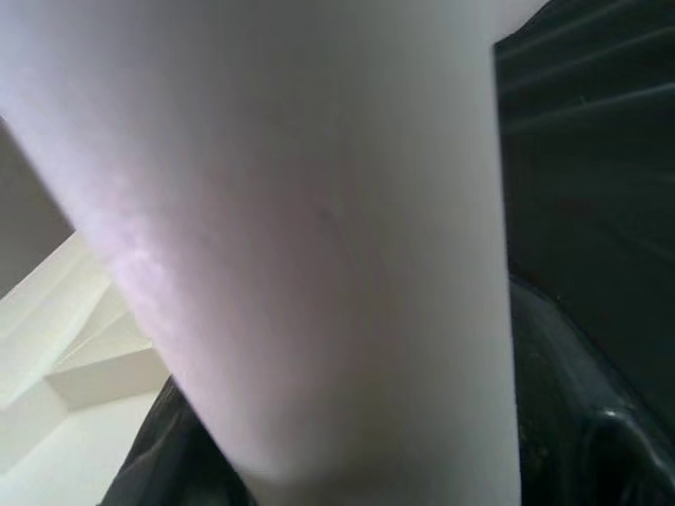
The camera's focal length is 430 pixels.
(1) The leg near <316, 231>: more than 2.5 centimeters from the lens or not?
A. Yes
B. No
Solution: A.
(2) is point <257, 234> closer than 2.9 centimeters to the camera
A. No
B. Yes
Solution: A.
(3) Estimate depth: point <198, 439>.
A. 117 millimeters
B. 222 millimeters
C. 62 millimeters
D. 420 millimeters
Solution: C.
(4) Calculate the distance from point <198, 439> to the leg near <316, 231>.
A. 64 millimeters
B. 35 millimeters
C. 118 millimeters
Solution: B.
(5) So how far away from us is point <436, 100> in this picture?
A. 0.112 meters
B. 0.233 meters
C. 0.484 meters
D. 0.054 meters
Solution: D.
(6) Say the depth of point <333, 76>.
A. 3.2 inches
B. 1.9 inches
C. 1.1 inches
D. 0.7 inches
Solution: B.
